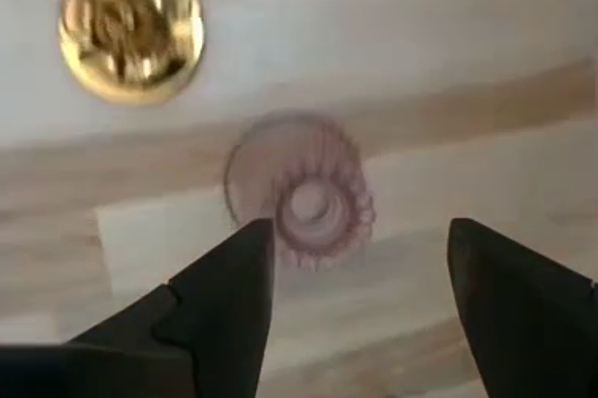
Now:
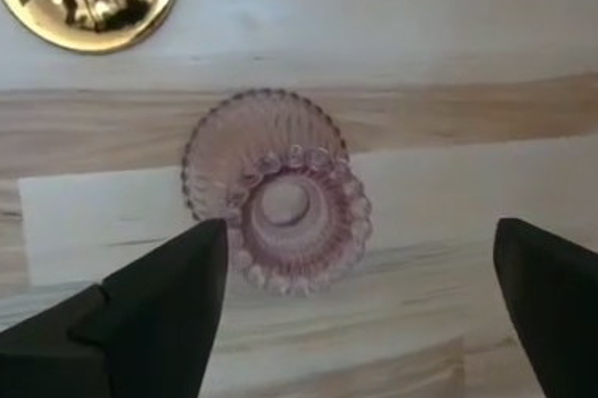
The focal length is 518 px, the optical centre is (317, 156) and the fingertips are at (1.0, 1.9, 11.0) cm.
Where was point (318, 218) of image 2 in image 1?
[336, 211]
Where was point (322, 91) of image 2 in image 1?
[335, 108]
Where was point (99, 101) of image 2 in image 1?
[152, 140]
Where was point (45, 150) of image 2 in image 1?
[113, 184]
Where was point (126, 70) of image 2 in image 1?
[171, 113]
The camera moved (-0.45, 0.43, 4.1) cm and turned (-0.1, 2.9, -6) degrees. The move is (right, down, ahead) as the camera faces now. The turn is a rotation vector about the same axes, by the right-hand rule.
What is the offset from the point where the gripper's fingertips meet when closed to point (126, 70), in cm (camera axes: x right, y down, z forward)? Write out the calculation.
In image 1: (171, 113)
Lens distortion: small
Without the rotation = (171, 113) rotated by (0.1, -2.9, 6) degrees = (148, 95)
Disparity in y = 95 − 70 = 25 px
Pixels from centre = 95 − 156 = -61 px
Depth = (focal length × move down − pixels from centre × move ahead) ÷ disparity = (518 × 0.43 − (-61) × 4.1) ÷ 25 = (222.74 − (-250.1)) ÷ 25 = 472.84 ÷ 25 = 18.9 cm
Right of the camera = (x − centre x) × depth ÷ focal length = (126 − 317) × 18.9 ÷ 518 = -7.0 cm
Down from the camera = (y − centre y) × depth ÷ focal length = (70 − 156) × 18.9 ÷ 518 = -3.1 cm
From the fingertips = (right, down, depth) − fingertips = (-7.0, -3.1, 18.9) − (1.0, 1.9, 11.0) = (-8.0, -5.0, 7.9) cm
Would closing now pinch that exact spot? no
